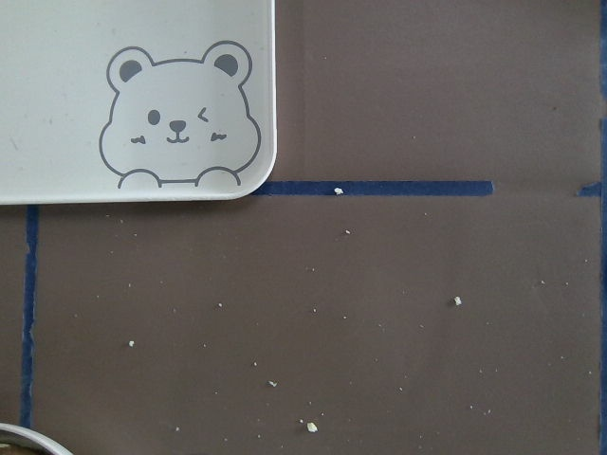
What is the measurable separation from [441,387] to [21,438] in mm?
279

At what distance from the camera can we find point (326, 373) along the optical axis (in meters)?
0.296

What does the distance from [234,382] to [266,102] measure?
19.5 cm

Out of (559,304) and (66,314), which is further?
(66,314)

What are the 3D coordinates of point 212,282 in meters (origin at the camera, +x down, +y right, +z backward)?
(0.039, -0.064, -0.306)

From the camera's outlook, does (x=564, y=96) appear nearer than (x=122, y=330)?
Yes

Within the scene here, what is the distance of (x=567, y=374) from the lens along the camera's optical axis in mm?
280

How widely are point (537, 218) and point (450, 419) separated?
0.143m

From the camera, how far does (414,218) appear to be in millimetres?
293

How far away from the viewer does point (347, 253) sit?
0.297m

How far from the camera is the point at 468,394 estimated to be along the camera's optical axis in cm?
28.6

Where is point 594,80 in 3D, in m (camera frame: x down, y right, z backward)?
(-0.095, 0.188, -0.283)

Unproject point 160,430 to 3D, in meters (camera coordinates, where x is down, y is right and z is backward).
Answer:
(0.144, -0.101, -0.307)

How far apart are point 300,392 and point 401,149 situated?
17.9 cm

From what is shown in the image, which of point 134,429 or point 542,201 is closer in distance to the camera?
point 542,201

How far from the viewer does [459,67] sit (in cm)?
29.2

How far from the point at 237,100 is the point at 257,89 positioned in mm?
16

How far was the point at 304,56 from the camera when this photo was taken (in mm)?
303

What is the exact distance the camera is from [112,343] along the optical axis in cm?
31.2

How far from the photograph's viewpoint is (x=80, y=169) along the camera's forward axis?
315 millimetres

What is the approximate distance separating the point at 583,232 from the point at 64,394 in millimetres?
373
